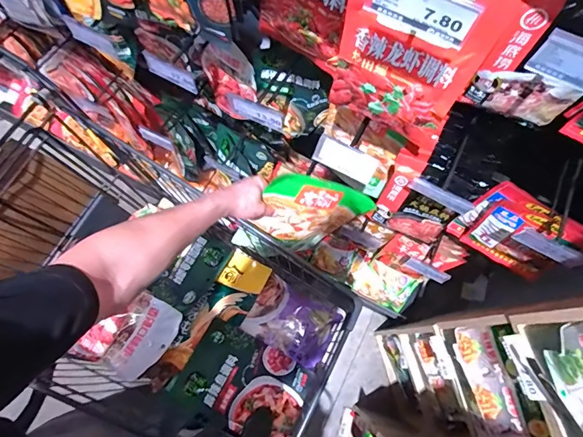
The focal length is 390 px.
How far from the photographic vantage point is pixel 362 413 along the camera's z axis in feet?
4.22

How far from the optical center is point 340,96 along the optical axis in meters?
0.59

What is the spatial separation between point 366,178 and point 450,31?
29.7 centimetres

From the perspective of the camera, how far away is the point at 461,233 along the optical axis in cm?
84.4

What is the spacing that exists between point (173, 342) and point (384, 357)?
79.3 cm

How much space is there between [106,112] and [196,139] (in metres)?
0.27

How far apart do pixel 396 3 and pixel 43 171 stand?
0.74m

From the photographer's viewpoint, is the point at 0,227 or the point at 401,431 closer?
the point at 0,227

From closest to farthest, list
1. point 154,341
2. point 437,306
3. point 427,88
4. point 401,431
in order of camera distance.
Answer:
point 427,88
point 154,341
point 401,431
point 437,306

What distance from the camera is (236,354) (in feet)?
2.79

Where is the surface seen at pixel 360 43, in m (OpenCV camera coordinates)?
(0.088, -0.222, 0.495)

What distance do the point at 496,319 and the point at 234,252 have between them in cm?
56.9

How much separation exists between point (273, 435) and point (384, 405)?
2.589 feet

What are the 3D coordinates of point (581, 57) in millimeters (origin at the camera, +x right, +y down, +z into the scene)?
(238, -132, 321)

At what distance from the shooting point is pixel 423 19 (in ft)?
1.18

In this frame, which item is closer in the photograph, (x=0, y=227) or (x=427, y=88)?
(x=427, y=88)

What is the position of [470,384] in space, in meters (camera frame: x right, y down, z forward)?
(0.362, 0.336, 0.793)

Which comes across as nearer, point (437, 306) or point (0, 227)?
point (0, 227)

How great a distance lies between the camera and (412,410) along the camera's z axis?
1230 millimetres

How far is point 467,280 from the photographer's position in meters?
1.46

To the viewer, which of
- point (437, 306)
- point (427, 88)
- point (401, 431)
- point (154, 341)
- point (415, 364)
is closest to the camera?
point (427, 88)

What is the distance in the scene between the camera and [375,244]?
3.043 feet

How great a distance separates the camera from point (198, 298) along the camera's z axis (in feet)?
2.90
